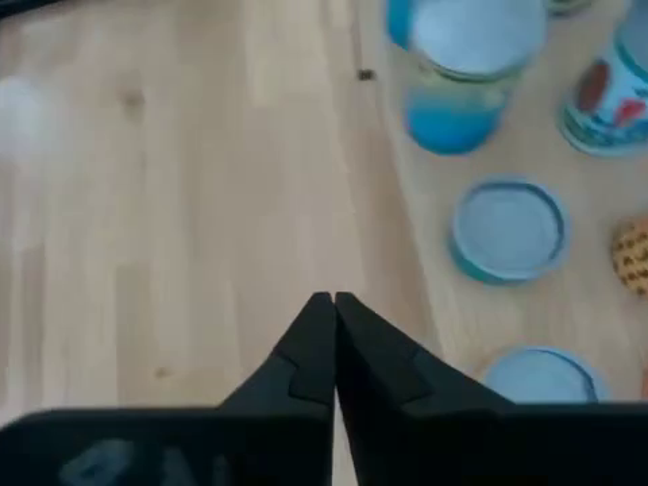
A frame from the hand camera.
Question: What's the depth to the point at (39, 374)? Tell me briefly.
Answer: The scene depth at the point at (39, 374) is 47.1 cm.

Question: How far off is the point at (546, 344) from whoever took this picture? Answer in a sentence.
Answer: The point at (546, 344) has a depth from the camera of 28.1 cm.

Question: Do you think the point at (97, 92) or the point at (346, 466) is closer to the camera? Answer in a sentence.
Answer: In the depth comparison of the point at (97, 92) and the point at (346, 466), the closer one is the point at (346, 466).

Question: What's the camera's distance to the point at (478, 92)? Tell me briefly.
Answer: The point at (478, 92) is at a depth of 24.1 cm.

